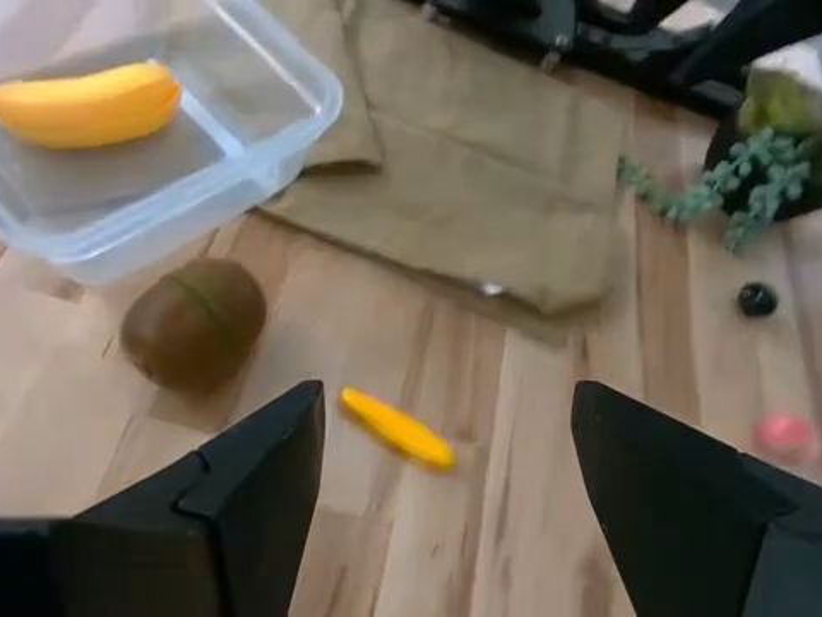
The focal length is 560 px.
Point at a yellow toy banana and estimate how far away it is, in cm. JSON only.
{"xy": [95, 110], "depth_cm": 28.9}
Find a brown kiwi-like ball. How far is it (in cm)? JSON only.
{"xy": [194, 319], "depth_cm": 23.9}
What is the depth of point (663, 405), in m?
0.337
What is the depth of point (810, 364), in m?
0.384
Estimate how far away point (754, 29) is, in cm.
42.3
